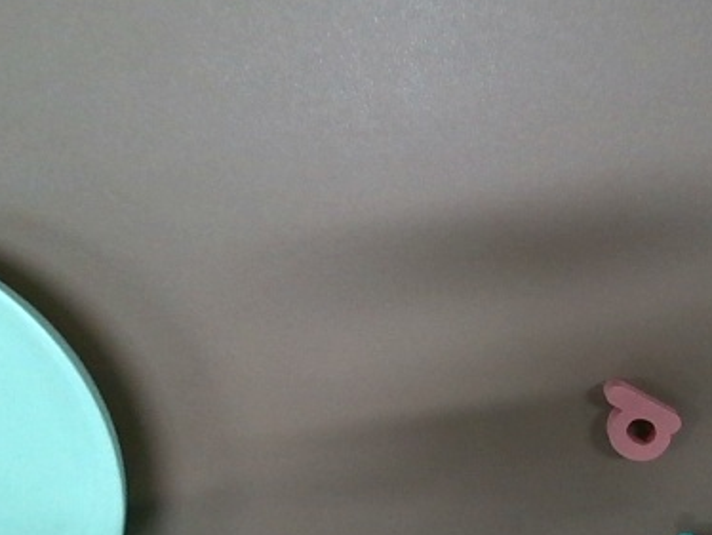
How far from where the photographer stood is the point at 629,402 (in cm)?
26.7

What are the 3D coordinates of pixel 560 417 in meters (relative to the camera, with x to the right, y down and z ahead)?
(0.080, 0.059, 0.280)

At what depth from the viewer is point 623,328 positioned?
0.884 feet

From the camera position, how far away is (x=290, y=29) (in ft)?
0.887

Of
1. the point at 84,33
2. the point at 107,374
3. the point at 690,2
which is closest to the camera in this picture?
the point at 690,2

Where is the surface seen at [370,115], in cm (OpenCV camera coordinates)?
(0.6, -5.4, 27.1)

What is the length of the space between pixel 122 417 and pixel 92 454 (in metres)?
0.018

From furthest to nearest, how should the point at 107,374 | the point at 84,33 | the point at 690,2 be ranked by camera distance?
the point at 107,374
the point at 84,33
the point at 690,2

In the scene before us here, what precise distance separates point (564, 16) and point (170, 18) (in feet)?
0.453

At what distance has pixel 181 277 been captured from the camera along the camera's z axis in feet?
0.964

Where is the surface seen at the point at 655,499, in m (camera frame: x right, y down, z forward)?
(0.121, 0.094, 0.280)

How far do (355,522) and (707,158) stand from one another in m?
0.199

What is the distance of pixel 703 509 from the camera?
0.909 ft

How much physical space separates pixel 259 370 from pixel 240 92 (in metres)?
0.105

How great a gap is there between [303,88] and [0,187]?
0.400ft

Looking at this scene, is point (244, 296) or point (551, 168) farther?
point (244, 296)

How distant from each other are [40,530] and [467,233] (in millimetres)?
215

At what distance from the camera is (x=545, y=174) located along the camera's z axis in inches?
10.40

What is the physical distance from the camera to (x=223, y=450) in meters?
0.305

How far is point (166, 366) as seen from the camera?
302mm

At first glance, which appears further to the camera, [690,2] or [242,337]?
[242,337]

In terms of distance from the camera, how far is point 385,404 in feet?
0.954

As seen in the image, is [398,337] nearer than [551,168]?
No
